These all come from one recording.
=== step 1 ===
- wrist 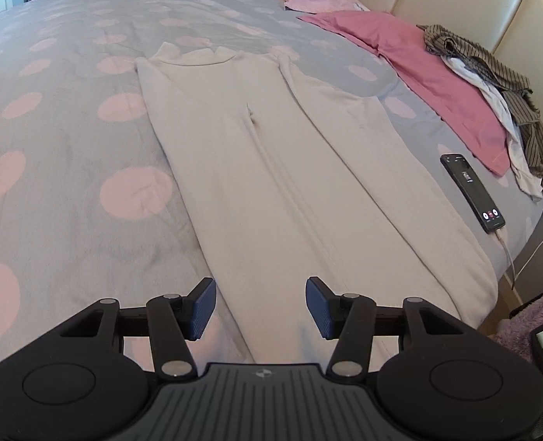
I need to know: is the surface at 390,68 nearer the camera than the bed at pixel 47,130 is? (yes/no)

No

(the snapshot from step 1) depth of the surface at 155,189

27.0 cm

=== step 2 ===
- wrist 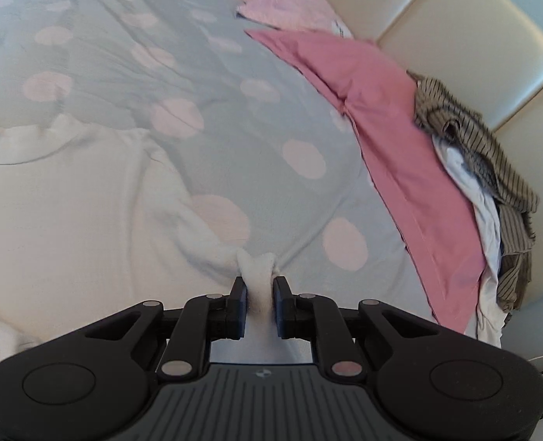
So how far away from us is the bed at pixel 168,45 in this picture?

40.7 cm

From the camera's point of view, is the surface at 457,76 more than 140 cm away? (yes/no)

No

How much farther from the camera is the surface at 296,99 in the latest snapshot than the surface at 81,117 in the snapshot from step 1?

18.4 cm

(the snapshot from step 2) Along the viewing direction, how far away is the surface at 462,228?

42.2 cm

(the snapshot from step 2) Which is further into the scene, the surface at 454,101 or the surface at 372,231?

The surface at 454,101

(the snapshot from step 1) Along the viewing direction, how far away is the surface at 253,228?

26.9 cm

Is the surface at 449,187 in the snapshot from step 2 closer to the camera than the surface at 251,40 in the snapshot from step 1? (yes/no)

Yes

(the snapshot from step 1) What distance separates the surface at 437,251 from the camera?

30.1 cm

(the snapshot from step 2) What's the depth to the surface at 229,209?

29.9 cm

